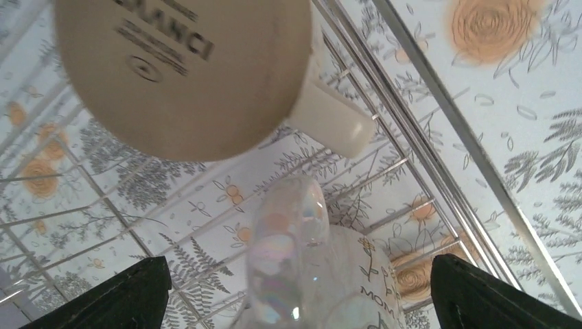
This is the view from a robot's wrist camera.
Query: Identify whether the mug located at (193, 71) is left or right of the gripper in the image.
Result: It's left for the mug located at (193, 71).
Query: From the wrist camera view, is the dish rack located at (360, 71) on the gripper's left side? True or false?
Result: false
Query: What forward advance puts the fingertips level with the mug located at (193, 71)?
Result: About 2.8 centimetres.
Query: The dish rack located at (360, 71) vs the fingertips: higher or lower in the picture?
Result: In the picture, the dish rack located at (360, 71) appears higher than the fingertips.
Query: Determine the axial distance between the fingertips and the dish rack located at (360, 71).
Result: The dish rack located at (360, 71): 12.1 centimetres.
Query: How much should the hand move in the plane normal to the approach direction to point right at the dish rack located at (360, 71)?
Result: Move 3.9 centimetres right and 4.5 centimetres up.
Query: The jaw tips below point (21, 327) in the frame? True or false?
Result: False.
